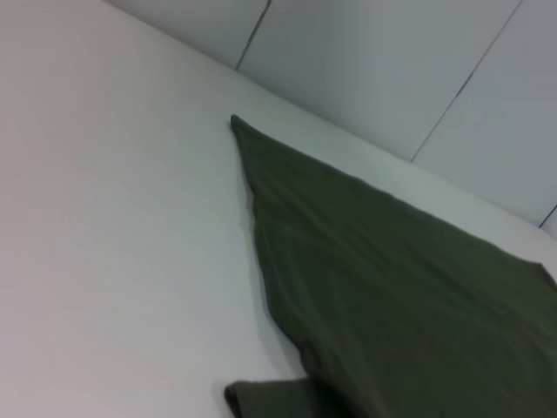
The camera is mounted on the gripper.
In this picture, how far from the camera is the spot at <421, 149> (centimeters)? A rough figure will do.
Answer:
105
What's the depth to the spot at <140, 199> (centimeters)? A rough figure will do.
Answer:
36
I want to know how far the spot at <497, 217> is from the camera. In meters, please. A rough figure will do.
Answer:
1.03
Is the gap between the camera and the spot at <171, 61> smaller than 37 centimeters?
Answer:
No
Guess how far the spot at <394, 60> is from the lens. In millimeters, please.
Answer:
968
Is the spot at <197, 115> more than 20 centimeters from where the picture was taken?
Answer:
Yes
